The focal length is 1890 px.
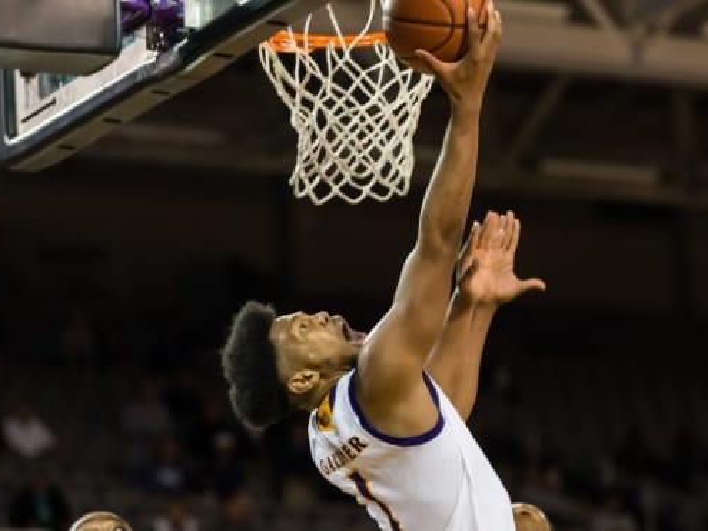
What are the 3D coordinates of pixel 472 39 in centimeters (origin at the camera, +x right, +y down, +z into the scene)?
(24, -46, 387)

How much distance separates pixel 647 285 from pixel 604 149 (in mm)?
4098

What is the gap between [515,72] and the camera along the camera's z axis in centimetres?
1876

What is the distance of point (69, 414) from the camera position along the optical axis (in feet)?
55.7

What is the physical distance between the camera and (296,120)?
5.81 metres

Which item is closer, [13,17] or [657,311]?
[13,17]

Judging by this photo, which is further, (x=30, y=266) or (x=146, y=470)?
(x=30, y=266)

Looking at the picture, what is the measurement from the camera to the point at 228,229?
69.4 feet

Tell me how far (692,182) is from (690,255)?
4862 millimetres

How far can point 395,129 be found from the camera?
5.76 m

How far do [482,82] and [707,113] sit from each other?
16.5 metres

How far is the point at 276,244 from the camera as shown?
21381 mm

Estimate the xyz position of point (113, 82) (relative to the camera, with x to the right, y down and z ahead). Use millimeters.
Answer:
(-632, -481, 4969)

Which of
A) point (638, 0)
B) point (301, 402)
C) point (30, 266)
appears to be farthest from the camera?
point (30, 266)

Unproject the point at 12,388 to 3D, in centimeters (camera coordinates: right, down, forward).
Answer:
(-311, 112, 1722)

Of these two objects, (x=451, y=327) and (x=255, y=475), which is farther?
(x=255, y=475)

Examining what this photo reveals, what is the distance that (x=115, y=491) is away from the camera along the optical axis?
14958 mm

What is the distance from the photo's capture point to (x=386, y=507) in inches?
166

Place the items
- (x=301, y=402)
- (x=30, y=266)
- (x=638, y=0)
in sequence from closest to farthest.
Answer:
(x=301, y=402) → (x=638, y=0) → (x=30, y=266)

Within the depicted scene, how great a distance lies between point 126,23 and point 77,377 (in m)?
13.2

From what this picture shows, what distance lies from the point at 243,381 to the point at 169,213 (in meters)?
16.7

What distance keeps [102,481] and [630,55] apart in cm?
539

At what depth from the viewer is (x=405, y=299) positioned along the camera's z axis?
3.97 m
